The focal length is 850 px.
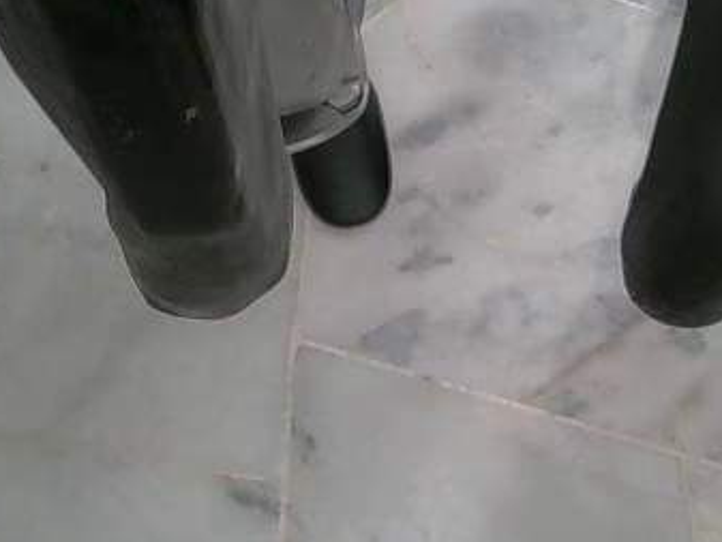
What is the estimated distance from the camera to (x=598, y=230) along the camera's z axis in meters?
0.619

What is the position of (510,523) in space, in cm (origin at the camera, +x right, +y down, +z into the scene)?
(11.2, 18.8, 61.6)

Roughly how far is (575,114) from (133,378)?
1.239 feet

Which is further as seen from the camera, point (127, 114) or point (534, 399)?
point (534, 399)

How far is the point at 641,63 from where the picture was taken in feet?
2.034

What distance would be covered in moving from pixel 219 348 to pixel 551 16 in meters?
0.345

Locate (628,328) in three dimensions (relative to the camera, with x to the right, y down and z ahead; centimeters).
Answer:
(19.9, 4.3, 61.8)

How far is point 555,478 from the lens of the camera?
616 mm

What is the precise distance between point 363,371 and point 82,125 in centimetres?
56.1

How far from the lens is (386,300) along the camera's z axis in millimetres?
619

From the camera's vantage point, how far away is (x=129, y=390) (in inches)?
24.42

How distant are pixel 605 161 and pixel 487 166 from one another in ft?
0.288

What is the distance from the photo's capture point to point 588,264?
0.619m

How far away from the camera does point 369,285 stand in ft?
2.032

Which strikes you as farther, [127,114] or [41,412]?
[41,412]

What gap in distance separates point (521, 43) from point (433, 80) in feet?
0.230

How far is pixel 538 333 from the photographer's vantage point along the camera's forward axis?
61.8cm

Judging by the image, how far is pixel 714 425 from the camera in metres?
0.616

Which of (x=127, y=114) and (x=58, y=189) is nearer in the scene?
(x=127, y=114)

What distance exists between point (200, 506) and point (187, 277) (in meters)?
0.568

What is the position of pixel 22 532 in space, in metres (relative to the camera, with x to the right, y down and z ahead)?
(-0.249, 0.193, 0.618)
